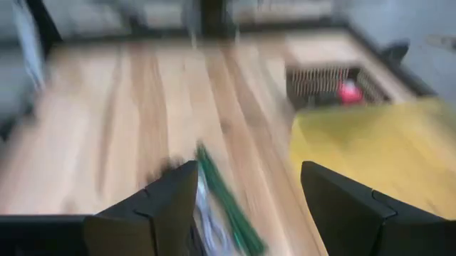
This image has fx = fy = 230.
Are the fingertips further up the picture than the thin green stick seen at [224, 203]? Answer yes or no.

Yes.

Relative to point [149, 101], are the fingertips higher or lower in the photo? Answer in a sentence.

The fingertips are lower in the photo.

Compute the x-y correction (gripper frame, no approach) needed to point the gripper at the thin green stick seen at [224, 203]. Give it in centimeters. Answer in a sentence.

The gripper should go 1.5 cm left and 13.4 cm down.

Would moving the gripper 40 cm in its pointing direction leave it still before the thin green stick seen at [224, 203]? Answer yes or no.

no

